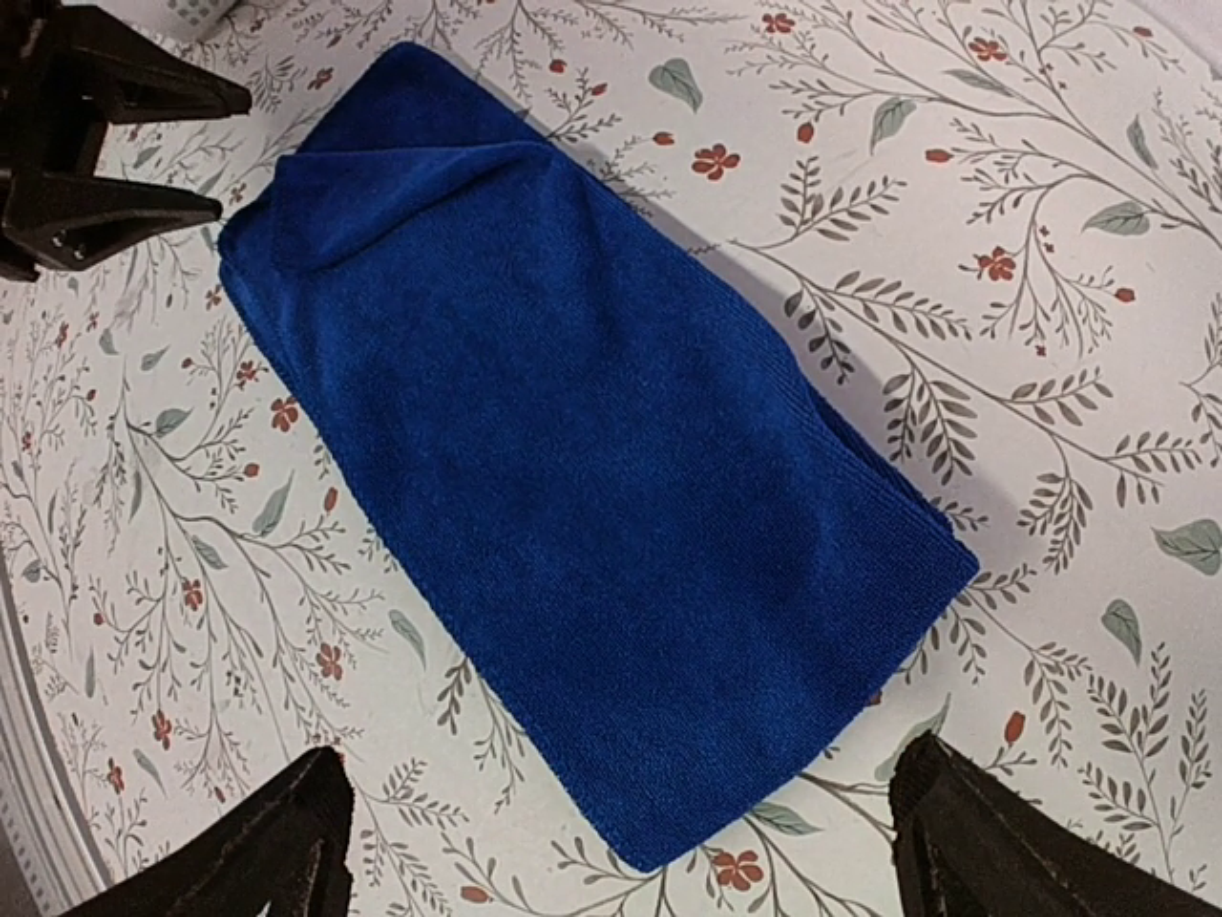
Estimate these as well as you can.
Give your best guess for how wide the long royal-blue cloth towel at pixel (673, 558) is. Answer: 14.0 centimeters
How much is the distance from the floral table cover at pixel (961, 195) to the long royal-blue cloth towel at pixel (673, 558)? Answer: 16.2 centimeters
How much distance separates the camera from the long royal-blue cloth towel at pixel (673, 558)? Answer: 19.2 centimeters
